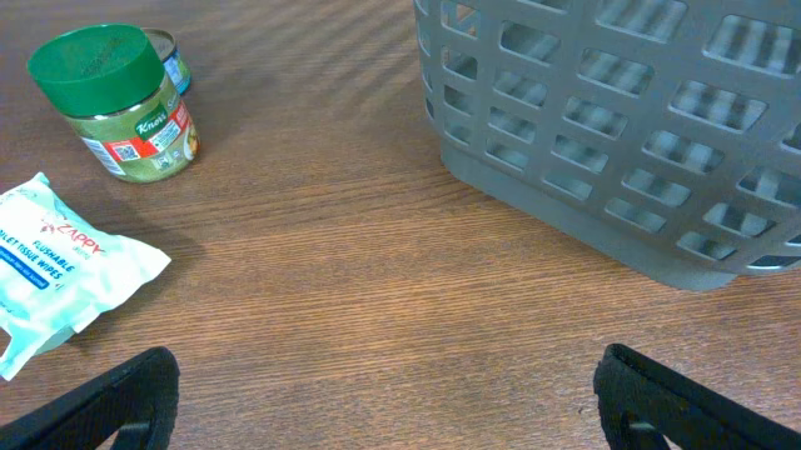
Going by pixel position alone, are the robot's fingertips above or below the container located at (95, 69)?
below
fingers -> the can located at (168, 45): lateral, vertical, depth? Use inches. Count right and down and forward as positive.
(-7.7, -2.3, +11.7)
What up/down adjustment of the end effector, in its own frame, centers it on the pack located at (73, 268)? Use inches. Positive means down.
+1.6
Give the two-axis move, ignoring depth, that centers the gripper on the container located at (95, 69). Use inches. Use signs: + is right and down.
(-6.9, -2.0)
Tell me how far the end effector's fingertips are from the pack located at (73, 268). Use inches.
8.2
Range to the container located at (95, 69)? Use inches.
9.1
